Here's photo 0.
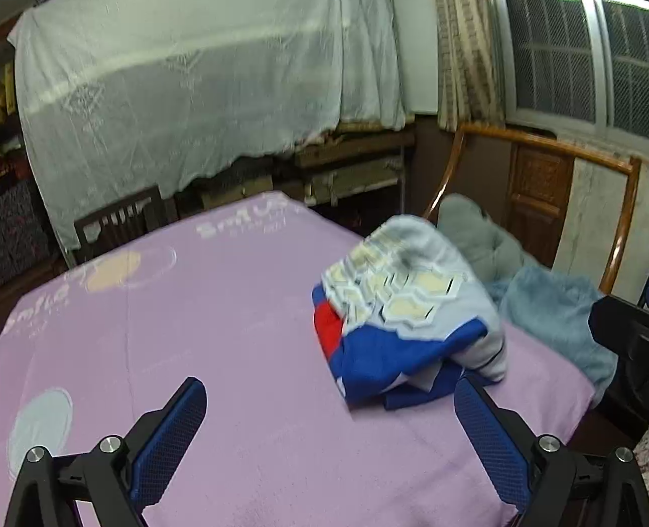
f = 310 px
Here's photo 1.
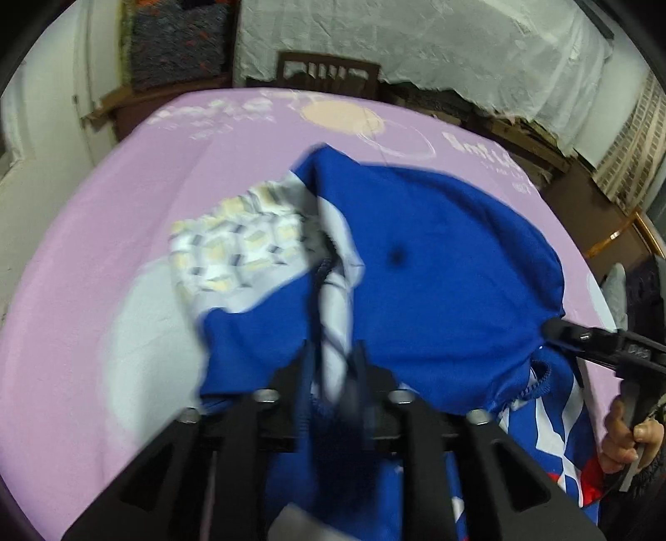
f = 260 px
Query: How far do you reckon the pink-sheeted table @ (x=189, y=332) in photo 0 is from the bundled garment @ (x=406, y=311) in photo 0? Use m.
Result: 0.274
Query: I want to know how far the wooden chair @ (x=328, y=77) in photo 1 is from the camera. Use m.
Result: 0.694
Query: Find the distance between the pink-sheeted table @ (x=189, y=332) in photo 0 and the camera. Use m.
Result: 0.372
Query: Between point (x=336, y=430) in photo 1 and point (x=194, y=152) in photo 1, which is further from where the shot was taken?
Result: point (x=194, y=152) in photo 1
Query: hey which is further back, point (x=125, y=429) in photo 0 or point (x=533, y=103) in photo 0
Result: point (x=533, y=103) in photo 0
